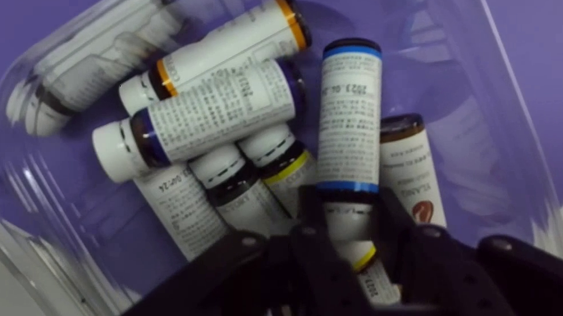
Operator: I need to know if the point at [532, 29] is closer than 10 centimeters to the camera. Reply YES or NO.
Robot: NO.
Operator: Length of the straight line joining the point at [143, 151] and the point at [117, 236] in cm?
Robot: Around 6.8 centimeters, point to point.
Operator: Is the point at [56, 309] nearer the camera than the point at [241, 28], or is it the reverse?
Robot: The point at [241, 28], I think.
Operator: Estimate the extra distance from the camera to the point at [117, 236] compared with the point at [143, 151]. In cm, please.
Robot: The point at [117, 236] is 4.7 centimeters farther back.
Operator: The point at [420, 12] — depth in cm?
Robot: I'd estimate 18.4 centimeters.
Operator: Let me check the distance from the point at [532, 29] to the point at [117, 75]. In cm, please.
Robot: I get 17.8 centimeters.
